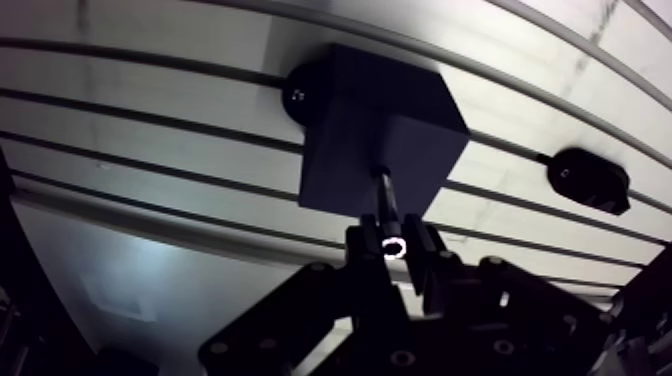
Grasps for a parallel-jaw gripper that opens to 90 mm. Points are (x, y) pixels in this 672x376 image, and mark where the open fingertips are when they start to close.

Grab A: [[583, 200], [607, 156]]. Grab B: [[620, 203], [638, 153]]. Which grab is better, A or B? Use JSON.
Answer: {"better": "A", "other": "slips"}

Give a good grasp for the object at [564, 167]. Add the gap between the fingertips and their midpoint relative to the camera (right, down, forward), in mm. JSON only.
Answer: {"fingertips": [[573, 205], [610, 145]], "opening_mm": 71, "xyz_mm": [235, -13, 274]}

